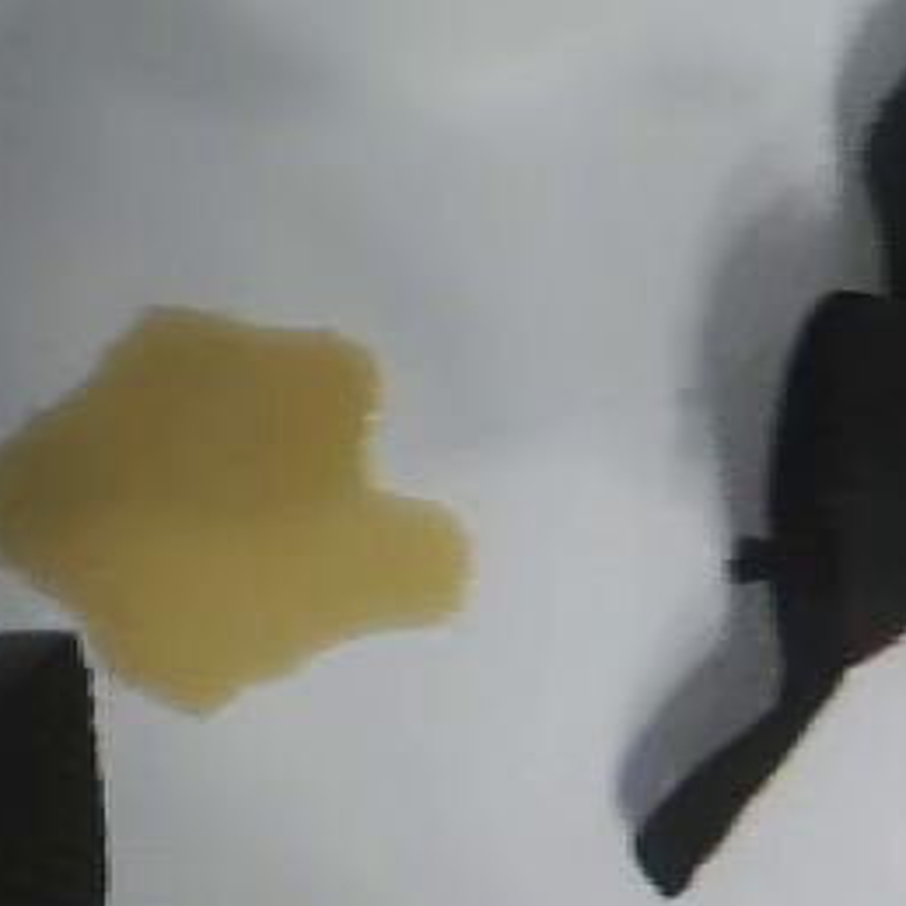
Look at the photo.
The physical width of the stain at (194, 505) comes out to 0.058 metres.
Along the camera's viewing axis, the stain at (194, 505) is 0.277 metres out.
